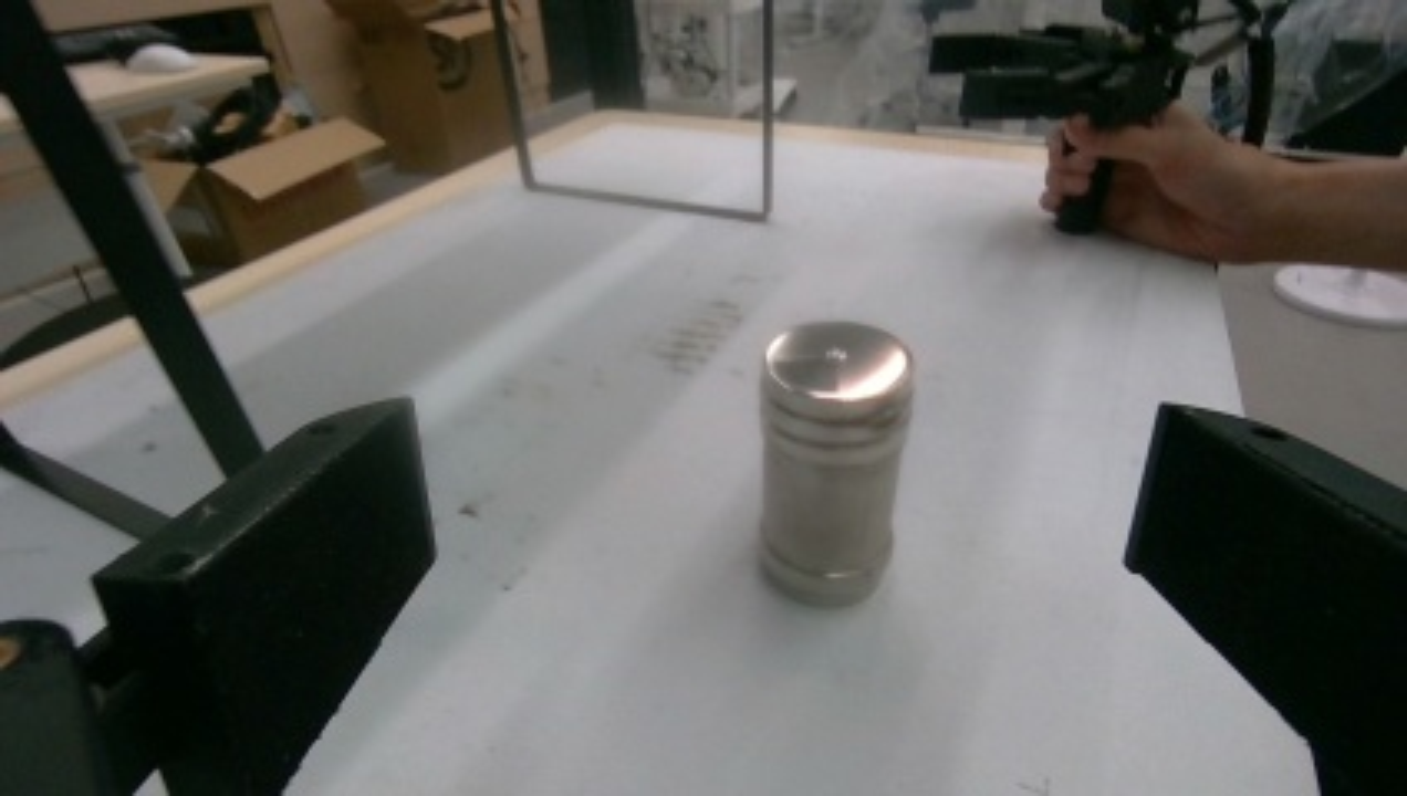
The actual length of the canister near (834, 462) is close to 86mm.
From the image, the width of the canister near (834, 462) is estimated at 36mm.
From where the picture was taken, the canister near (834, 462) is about 190mm away.
